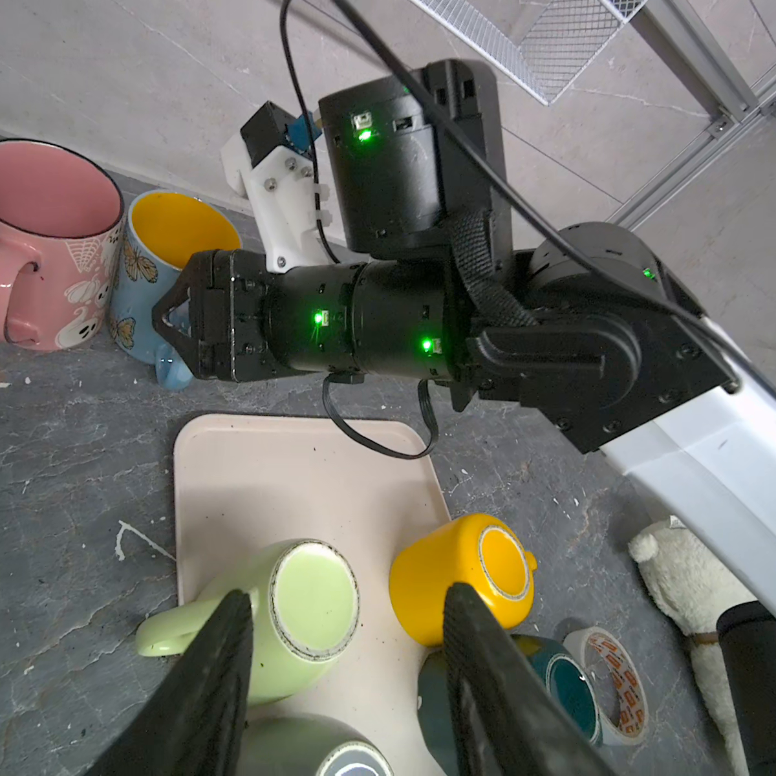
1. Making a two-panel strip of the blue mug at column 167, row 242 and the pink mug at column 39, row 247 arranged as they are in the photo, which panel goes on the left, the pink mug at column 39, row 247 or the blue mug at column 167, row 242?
the pink mug
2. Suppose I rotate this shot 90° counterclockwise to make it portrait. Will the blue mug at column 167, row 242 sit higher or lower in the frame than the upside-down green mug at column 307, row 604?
lower
